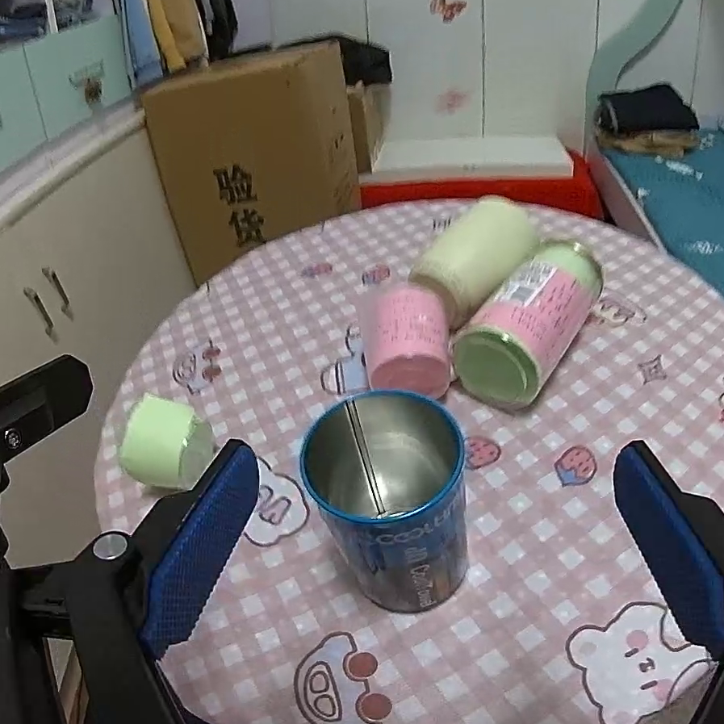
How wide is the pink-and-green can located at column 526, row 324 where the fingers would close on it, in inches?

Around 2.5in across.

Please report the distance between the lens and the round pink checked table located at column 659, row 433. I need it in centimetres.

About 31.2cm.

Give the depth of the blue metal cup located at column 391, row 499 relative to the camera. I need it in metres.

I'd estimate 0.190m.

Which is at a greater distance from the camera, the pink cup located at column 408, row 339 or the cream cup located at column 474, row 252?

Farther: the cream cup

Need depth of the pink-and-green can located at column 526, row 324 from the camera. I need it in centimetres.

Roughly 31.6cm from the viewpoint.

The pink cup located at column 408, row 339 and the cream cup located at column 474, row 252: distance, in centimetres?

They're about 10.2cm apart.

